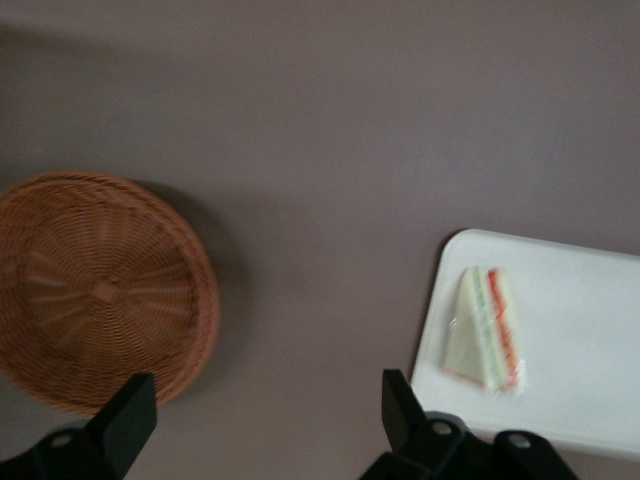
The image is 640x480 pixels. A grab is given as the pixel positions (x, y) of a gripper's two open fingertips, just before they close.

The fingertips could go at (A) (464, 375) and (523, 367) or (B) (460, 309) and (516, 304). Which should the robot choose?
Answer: A

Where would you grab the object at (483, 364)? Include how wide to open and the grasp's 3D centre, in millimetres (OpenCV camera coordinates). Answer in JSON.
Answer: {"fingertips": [[472, 354], [520, 344]], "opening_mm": 62, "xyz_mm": [222, 133, 494]}

